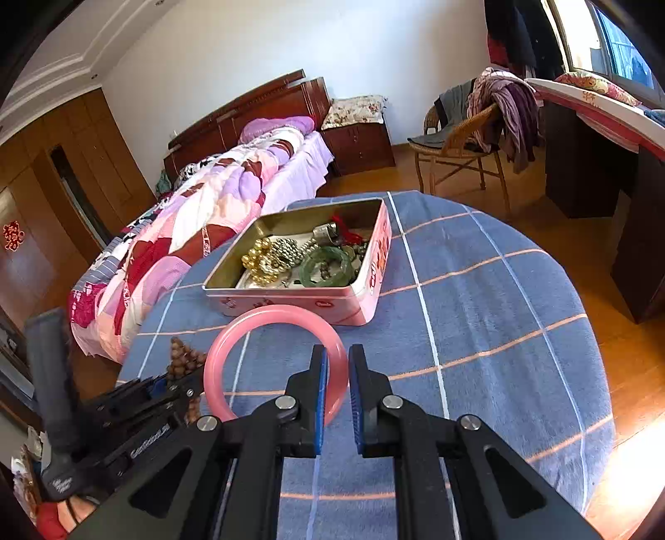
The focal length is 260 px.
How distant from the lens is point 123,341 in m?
0.635

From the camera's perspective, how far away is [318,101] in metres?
1.739

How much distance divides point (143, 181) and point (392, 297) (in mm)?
3913

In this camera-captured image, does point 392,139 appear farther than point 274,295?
Yes

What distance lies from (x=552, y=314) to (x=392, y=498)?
184mm

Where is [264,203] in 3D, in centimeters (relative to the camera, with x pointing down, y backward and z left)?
(-35.0, -101.4, 29.9)

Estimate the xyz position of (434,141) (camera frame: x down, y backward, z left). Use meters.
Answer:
(-0.708, -1.035, -0.482)

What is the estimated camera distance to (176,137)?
2.143 meters

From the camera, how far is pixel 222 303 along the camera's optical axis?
281 millimetres

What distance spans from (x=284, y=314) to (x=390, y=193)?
0.295 metres

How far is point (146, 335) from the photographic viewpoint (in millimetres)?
321

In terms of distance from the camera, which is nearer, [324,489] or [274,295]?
[324,489]

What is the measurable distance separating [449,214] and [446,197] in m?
1.310

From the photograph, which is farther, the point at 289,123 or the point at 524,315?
the point at 289,123

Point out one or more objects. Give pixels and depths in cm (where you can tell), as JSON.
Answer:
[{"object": "dark desk", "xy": [589, 158]}, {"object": "tin", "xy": [291, 296], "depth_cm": 22.8}, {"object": "pink bangle", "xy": [249, 332]}, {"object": "wooden beads", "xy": [182, 361], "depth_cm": 17.7}]

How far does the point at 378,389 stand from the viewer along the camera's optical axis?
0.084 metres

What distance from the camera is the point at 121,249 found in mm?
1006

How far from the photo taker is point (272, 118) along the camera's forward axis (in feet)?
6.132
